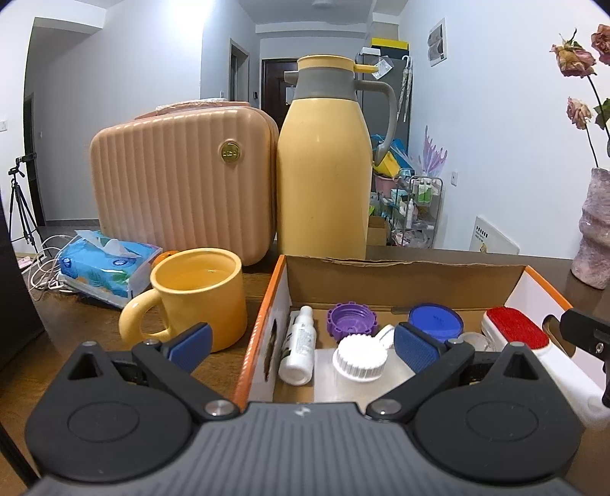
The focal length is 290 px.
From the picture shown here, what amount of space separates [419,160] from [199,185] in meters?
2.34

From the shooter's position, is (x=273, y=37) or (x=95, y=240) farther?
(x=273, y=37)

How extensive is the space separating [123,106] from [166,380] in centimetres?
316.7

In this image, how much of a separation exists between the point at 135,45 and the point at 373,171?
280.1 cm

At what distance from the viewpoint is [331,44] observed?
11.488ft

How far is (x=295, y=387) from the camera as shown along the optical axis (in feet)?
0.75

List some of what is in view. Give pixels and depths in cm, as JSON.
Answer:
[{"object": "yellow mug", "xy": [198, 294], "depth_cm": 23.4}, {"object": "cardboard box", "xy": [400, 273], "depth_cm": 31.1}]

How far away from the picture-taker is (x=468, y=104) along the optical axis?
4.236ft

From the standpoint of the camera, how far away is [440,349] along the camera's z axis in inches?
3.76

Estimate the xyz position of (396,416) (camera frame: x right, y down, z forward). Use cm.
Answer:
(2.1, 3.8, 5.6)

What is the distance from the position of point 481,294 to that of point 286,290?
250 mm

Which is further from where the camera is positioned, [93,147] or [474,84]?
[474,84]

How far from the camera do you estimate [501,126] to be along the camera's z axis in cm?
100.0

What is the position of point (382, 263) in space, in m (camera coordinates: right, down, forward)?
(0.088, 0.010, 0.309)

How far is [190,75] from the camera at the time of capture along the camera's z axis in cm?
206.0

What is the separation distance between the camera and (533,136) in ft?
2.56

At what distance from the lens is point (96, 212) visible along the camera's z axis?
2.68 meters

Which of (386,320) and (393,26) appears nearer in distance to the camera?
(386,320)
